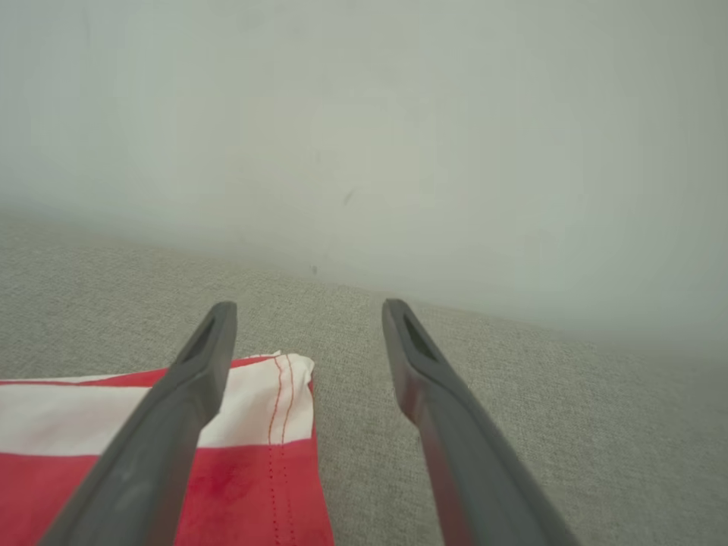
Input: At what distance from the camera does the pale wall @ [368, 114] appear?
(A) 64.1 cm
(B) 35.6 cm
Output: (B)
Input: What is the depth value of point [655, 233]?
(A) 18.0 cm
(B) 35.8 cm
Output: (B)
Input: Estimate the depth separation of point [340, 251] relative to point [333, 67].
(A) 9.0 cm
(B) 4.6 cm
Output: (A)
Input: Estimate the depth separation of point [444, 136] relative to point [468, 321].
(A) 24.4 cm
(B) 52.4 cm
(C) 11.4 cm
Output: (C)
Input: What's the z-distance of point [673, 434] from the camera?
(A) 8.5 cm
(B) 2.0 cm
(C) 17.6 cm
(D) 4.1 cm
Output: (C)
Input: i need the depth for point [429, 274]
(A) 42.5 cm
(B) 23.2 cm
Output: (A)
